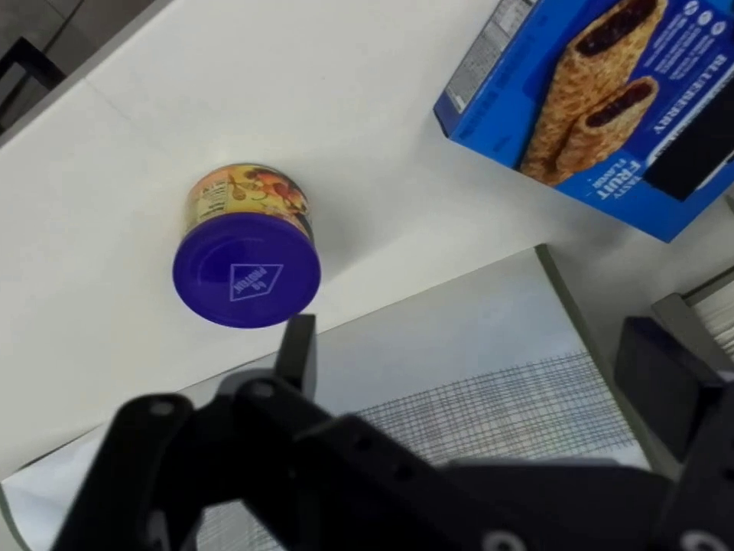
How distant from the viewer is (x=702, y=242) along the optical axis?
46.2 cm

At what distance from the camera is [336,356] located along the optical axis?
438 mm

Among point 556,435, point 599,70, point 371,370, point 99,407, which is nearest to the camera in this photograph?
point 599,70

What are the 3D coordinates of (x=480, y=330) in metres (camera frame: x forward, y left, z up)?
(0.400, -0.081, -0.040)

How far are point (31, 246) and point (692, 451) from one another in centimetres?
39.8

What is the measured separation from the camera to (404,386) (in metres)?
0.389

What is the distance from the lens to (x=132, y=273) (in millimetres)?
401

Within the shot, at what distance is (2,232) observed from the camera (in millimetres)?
363

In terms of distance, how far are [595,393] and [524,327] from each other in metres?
0.066

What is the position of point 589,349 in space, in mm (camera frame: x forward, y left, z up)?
(365, -144, -48)

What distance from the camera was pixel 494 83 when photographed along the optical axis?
29.6 cm

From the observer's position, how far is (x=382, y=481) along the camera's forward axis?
8.2 cm

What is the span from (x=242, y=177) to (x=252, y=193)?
1.6 cm

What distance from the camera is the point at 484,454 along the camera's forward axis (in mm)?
336

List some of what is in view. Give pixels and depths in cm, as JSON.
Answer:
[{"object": "paper bag", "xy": [447, 343], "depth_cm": 40.2}, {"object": "orange can", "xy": [248, 229], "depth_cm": 31.6}, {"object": "blue box", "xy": [631, 114], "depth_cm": 31.8}]

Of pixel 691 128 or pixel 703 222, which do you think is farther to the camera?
pixel 703 222

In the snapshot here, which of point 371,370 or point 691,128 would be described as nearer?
point 691,128

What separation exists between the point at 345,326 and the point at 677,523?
0.393m
